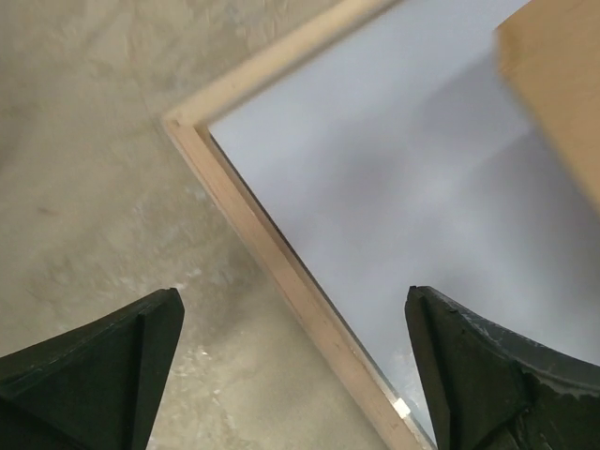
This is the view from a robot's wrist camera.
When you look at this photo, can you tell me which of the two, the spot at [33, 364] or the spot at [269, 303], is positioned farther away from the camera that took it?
Between the spot at [33, 364] and the spot at [269, 303], the greater distance from the camera belongs to the spot at [269, 303].
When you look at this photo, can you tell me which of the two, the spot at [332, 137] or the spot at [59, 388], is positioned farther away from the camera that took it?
Between the spot at [332, 137] and the spot at [59, 388], the greater distance from the camera belongs to the spot at [332, 137].
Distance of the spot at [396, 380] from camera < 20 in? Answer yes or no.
Yes.
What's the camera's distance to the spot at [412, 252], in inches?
The z-distance from the camera to the spot at [412, 252] is 9.7 in.
